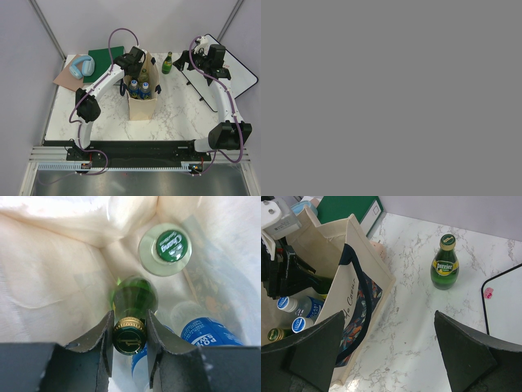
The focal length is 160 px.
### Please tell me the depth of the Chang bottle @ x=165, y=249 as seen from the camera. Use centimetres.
13.4

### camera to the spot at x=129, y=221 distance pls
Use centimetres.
16.4

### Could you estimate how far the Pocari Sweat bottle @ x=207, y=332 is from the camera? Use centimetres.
17.9

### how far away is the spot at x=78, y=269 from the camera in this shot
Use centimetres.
16.4

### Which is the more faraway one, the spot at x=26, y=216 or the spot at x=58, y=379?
spot at x=26, y=216

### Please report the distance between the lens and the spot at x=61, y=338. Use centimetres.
10.8

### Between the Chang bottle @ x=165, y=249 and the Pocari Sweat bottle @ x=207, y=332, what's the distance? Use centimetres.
10.9

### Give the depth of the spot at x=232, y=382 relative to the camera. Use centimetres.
3.0

